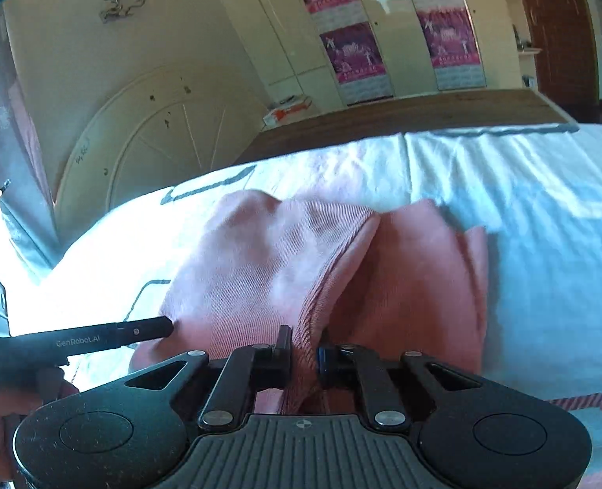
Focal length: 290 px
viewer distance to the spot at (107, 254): 54 centimetres.
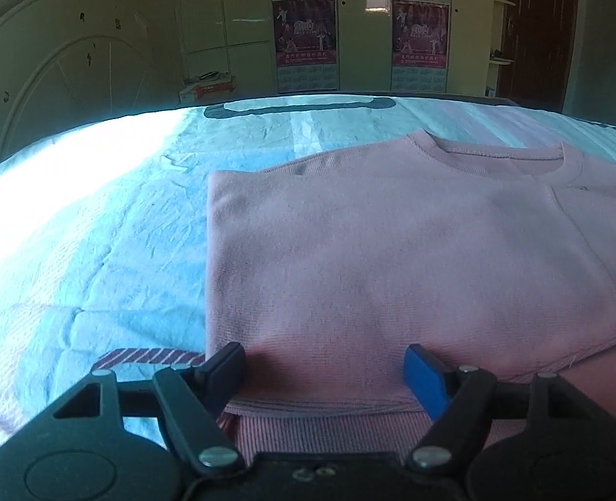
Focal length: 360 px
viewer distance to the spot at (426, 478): 5 centimetres.
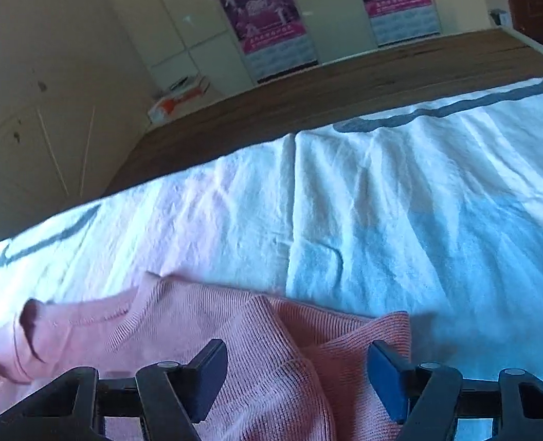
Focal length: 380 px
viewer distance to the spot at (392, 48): 160 centimetres.
